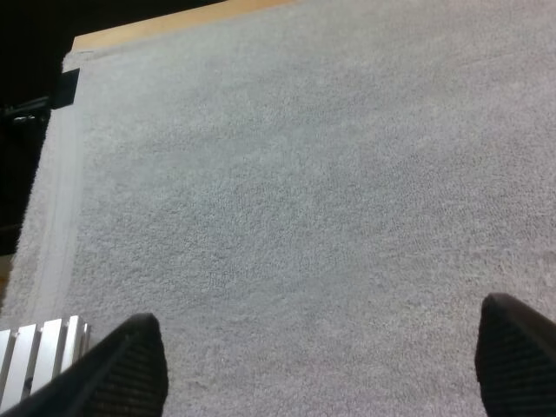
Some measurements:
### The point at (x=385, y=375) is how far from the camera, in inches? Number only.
12.6

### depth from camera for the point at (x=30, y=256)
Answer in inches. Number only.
17.2

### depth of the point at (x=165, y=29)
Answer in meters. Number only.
0.666

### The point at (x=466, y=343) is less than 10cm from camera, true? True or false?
false

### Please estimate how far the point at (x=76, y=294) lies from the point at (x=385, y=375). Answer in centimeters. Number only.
23.6

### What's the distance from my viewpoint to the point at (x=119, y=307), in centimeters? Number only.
38.5

